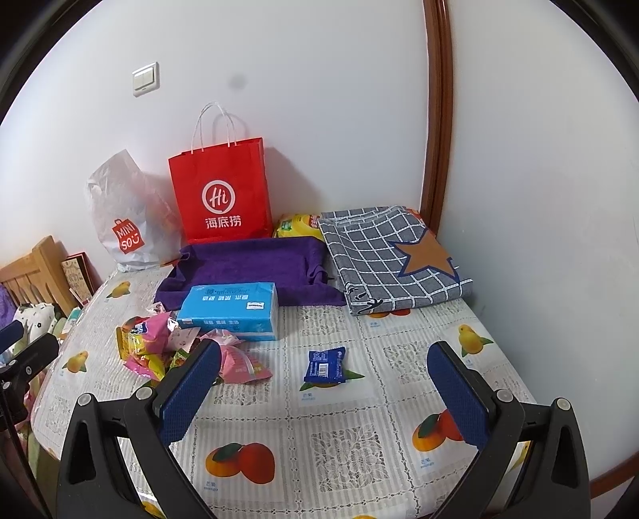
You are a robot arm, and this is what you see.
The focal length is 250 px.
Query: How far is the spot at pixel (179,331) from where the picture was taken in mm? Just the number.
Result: 317
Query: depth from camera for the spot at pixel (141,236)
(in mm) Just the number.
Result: 485
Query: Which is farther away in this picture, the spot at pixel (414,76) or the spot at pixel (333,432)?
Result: spot at pixel (414,76)
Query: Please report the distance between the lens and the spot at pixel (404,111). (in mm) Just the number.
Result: 542
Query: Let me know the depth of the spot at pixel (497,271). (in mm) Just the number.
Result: 453
